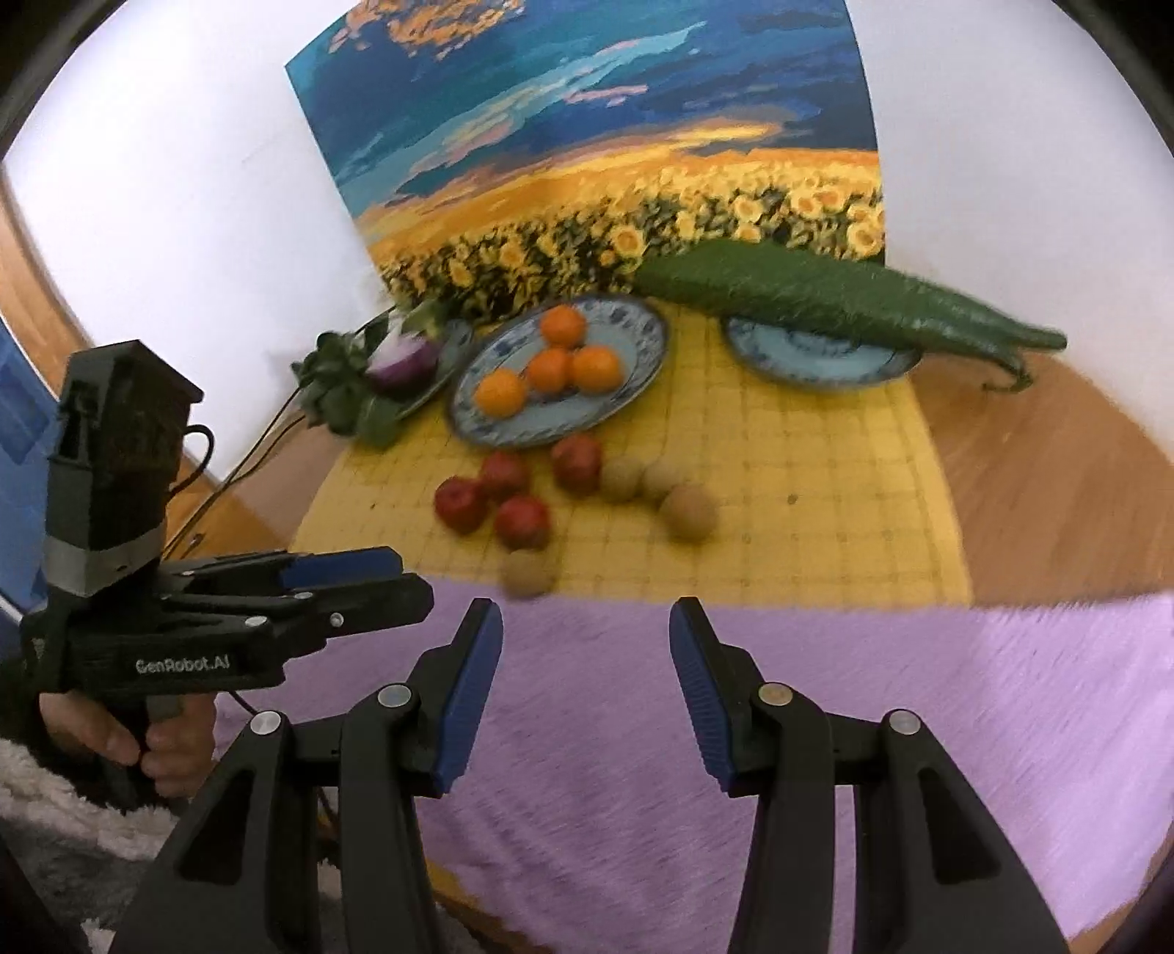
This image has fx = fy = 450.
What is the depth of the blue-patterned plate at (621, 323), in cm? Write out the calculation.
Physical size: about 17.3 cm
Edge pixels: (449, 420), (663, 321)
Size in pixels = sqrt((663 - 449)^2 + (420 - 321)^2) = 236 px
Depth = focal length * physical size / size in pixels = 450 * 17.3 / 236 = 33.0 cm
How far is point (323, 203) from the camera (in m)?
0.38
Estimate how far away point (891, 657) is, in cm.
14.3
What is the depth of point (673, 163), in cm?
27.5
